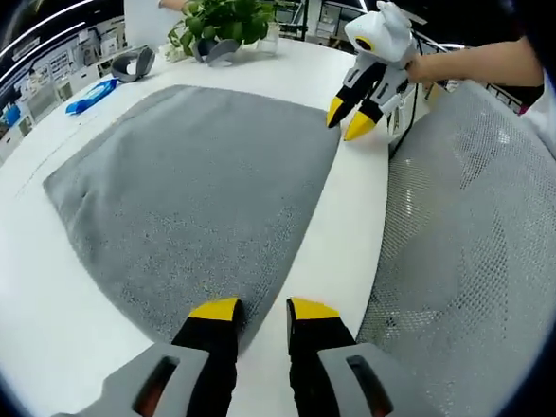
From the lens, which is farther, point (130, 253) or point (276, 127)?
point (276, 127)

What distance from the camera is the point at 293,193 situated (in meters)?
0.19

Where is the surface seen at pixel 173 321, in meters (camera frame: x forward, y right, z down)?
(0.107, -0.070, 0.077)

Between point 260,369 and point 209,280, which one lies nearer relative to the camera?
point 260,369

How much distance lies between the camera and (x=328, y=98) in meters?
0.36

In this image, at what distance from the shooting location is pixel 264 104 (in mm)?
298

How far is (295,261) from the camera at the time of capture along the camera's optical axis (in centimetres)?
15.1

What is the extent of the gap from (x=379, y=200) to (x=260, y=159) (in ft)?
0.45

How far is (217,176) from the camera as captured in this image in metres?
0.19

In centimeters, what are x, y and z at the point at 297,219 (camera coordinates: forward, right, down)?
(17.3, 1.7, 0.9)

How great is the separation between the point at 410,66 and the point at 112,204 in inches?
14.96

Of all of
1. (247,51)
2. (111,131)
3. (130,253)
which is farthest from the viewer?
(247,51)

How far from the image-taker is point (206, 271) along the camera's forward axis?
13.4 centimetres

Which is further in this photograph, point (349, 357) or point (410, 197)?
point (410, 197)

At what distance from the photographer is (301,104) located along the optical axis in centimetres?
32.0

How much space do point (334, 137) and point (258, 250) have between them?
0.645ft

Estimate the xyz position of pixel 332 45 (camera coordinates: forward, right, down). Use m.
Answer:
(4.944, 1.917, -5.519)

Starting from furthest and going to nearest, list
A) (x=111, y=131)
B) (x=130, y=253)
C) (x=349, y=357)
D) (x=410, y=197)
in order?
(x=111, y=131)
(x=410, y=197)
(x=130, y=253)
(x=349, y=357)

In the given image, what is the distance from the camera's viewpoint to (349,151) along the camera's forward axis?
0.821 feet

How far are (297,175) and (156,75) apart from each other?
57.5 cm

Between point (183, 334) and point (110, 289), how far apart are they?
0.335 ft

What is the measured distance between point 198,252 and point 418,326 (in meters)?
0.18

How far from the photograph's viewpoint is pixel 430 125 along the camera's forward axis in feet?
0.67
